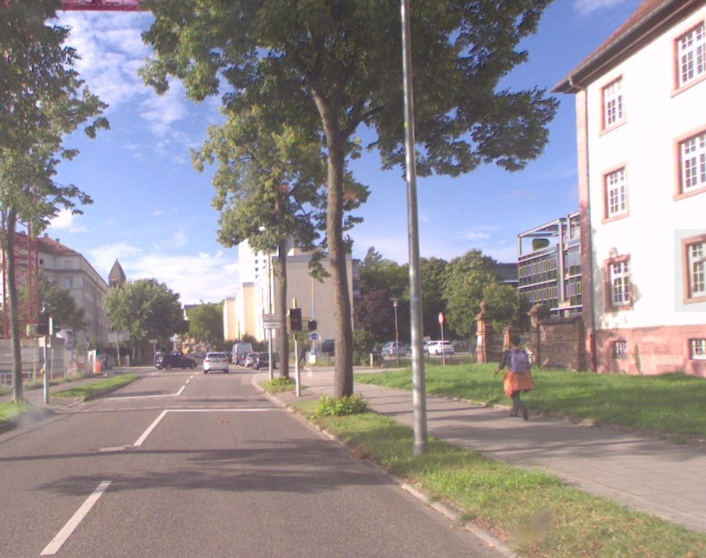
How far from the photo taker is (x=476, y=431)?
12.0 meters

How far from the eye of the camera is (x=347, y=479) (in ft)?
25.9

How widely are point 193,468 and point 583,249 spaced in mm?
23410

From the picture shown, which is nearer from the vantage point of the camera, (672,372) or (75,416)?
(75,416)

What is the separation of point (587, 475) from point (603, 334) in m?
20.9

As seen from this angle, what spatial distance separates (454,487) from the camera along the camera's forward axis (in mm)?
6900

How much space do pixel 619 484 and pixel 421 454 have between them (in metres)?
2.57

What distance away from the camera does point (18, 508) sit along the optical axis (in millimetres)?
5896

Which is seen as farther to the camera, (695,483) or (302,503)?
(695,483)

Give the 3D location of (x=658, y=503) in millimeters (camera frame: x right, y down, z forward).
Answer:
(2632, 2021, 6387)

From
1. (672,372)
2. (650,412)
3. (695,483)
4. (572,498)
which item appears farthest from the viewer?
(672,372)

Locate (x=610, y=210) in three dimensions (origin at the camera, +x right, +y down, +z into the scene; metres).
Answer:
(9.13, -2.36, 27.54)

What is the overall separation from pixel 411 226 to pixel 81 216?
8866 millimetres

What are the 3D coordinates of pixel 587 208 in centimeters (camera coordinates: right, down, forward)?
(872, -257, 2879)

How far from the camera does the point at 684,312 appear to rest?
77.4ft

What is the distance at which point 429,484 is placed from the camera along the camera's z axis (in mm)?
7205

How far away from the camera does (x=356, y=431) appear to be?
11.6 metres

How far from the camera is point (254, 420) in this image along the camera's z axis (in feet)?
50.0

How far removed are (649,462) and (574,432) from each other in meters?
2.60

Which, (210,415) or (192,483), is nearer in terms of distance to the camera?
(192,483)

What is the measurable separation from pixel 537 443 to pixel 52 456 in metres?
7.48

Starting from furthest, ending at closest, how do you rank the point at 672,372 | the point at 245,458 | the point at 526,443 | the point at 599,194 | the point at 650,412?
the point at 599,194, the point at 672,372, the point at 650,412, the point at 526,443, the point at 245,458

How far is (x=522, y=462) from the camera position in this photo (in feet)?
28.2
